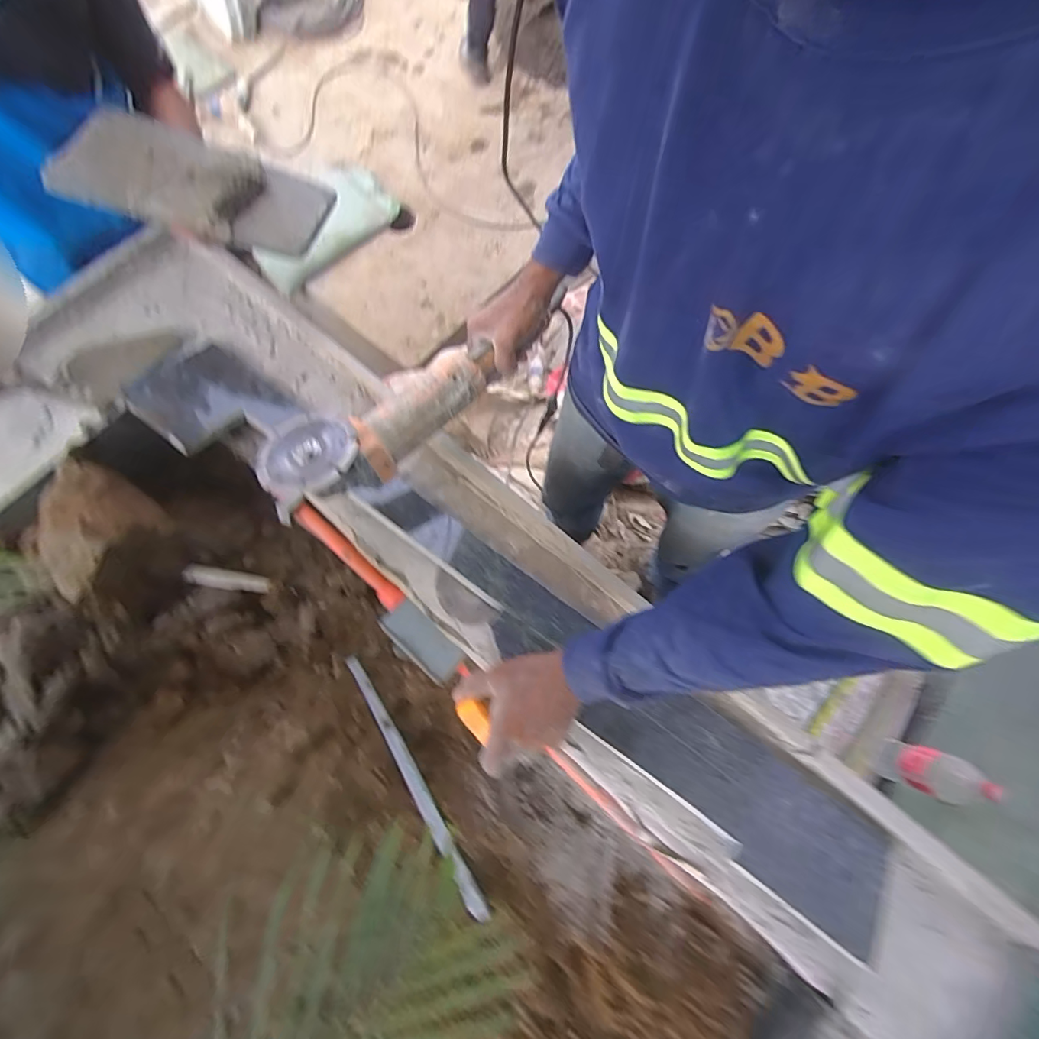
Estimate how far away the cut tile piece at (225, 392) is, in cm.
66.4
